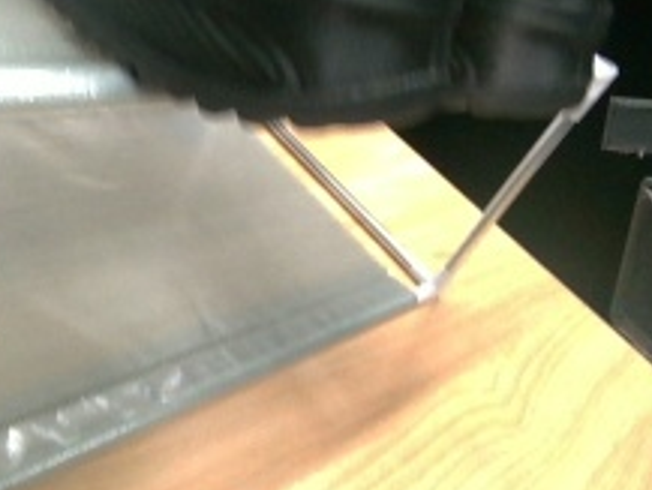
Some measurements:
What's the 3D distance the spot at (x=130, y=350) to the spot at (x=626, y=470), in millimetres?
They're about 336mm apart.
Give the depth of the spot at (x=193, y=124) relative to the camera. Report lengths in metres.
I'd say 0.515m.
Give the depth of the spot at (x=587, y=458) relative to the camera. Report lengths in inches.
It's 17.7in away.
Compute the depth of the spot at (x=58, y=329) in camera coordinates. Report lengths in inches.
Estimated at 12.6in.
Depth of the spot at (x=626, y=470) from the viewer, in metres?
That's 0.458m.
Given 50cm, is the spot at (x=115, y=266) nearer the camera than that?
yes
